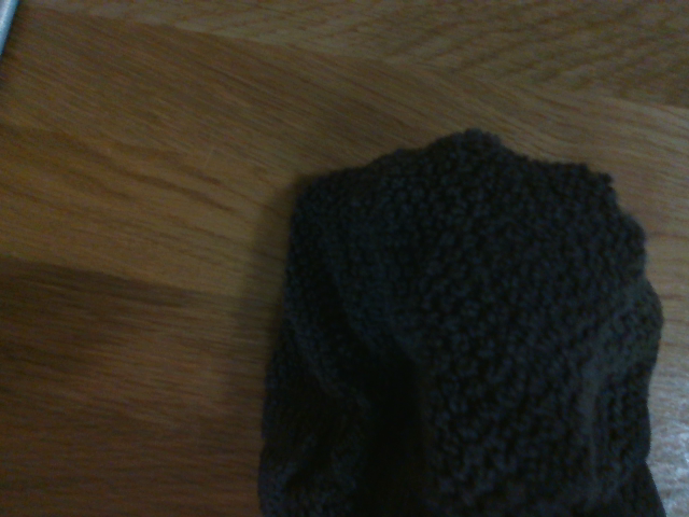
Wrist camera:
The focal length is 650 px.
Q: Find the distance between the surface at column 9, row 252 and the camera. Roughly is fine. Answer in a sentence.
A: The depth of the surface at column 9, row 252 is 25 cm.
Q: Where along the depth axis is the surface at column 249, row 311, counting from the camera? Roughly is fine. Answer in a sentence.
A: The surface at column 249, row 311 appears at a camera distance of 25 cm.
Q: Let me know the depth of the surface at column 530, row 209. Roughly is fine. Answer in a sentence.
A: Measured from the camera, the surface at column 530, row 209 is 17 cm away.
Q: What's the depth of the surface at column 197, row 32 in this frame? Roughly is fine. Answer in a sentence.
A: The surface at column 197, row 32 appears at a camera distance of 27 cm.
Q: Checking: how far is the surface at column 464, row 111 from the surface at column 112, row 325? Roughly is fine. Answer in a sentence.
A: The vector from the surface at column 464, row 111 to the surface at column 112, row 325 has a length of 16 cm.
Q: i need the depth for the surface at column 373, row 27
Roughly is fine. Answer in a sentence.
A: Relative to the camera, the surface at column 373, row 27 sits at a depth of 27 cm.
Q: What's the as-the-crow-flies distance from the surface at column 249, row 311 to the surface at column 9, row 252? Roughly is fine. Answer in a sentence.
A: The Euclidean distance from the surface at column 249, row 311 to the surface at column 9, row 252 measures 10 cm.
